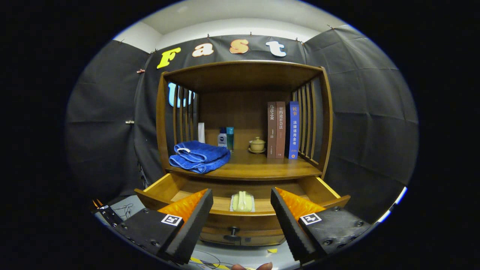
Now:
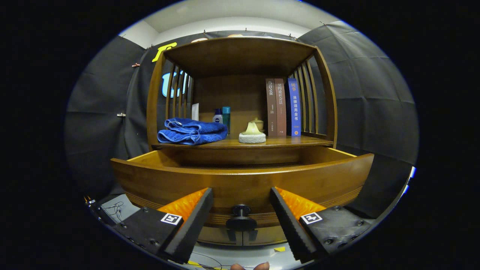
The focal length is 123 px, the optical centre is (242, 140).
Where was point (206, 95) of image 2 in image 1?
[211, 110]
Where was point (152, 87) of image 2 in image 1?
[158, 117]
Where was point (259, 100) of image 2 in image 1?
[261, 118]
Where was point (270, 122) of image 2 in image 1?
[269, 146]
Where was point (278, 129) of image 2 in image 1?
[277, 152]
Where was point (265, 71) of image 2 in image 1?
[269, 88]
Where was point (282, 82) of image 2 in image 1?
[283, 106]
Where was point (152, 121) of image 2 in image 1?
[162, 149]
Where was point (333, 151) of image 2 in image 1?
[320, 183]
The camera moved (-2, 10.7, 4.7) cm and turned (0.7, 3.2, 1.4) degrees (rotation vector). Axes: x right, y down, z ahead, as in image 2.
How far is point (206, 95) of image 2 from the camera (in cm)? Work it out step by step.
In image 1: (211, 110)
Lens distortion: too large to triangulate
Depth by eye: about 59.5 cm
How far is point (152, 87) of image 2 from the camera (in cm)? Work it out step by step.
In image 1: (158, 117)
Lens distortion: too large to triangulate
Depth by eye: about 26.0 cm
